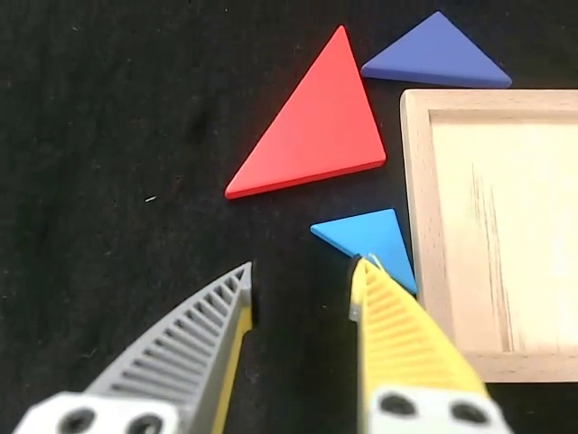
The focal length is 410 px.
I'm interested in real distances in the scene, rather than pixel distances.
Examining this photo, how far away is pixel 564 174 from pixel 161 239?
0.169 meters

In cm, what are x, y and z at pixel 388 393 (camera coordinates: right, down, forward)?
(2.0, 3.3, 7.6)

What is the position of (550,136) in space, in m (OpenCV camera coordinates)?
(0.116, -0.032, 0.177)

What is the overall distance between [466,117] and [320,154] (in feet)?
0.222

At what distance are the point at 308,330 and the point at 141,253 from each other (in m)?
0.072

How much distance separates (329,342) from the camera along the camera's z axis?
0.156 m

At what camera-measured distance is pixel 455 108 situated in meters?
0.176

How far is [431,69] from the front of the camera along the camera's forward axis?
0.181 meters

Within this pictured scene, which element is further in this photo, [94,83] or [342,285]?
[94,83]

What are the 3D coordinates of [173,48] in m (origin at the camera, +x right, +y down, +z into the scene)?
(-0.048, -0.075, 0.189)

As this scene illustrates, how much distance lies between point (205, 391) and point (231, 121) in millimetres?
122

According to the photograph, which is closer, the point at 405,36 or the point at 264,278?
the point at 264,278

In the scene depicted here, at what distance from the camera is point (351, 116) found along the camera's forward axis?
0.553 ft

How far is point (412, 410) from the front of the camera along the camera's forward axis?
0.074 meters

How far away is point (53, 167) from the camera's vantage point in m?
0.172

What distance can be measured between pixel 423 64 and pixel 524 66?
0.050 metres

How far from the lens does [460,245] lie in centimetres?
16.3

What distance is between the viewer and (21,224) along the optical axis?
16.4 centimetres

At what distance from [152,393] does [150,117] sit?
12.9 cm

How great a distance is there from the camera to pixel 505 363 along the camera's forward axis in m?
0.147

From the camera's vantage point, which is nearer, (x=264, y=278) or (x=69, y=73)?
(x=264, y=278)
